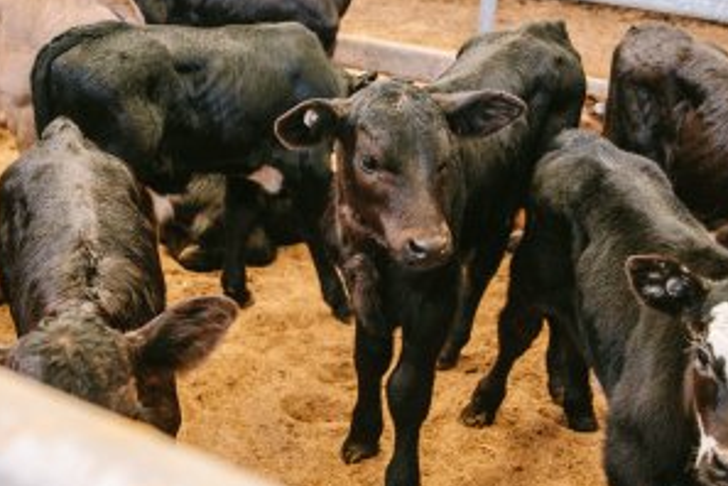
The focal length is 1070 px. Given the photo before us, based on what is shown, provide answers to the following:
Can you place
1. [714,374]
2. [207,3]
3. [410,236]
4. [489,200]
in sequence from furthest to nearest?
1. [207,3]
2. [489,200]
3. [410,236]
4. [714,374]

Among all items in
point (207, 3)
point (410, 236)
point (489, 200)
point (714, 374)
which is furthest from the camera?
point (207, 3)

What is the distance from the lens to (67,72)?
424 cm

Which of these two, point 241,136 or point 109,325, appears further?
point 241,136

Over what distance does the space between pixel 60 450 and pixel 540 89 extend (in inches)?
165

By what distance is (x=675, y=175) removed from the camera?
186 inches

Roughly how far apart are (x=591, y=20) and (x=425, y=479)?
6495mm

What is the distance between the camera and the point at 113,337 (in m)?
2.56

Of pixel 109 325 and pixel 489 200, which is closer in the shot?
pixel 109 325

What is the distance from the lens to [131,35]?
4439mm

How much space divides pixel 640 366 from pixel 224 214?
260 centimetres

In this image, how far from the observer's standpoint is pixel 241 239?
16.3 feet

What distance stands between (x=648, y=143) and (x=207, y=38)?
203cm

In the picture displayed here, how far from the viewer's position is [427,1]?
378 inches

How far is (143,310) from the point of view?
3041 mm

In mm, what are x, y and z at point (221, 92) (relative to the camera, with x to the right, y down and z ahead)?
(-607, -641, 4520)

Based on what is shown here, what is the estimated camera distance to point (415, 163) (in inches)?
137

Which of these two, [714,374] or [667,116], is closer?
[714,374]

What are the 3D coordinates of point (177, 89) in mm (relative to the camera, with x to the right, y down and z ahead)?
(-781, -640, 4433)

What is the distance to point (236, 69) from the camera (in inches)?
180

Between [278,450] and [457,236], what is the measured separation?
0.99 metres

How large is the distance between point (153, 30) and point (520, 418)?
7.28ft

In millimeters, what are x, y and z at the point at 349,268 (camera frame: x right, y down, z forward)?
(-55, 89, 3751)
